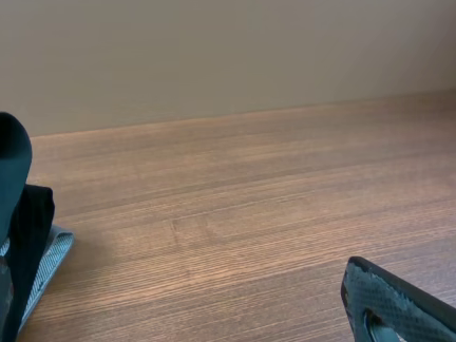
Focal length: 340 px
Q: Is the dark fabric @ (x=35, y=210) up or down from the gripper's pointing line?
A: Down
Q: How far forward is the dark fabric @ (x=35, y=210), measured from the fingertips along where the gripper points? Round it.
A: 18 cm
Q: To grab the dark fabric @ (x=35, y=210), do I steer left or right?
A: Left
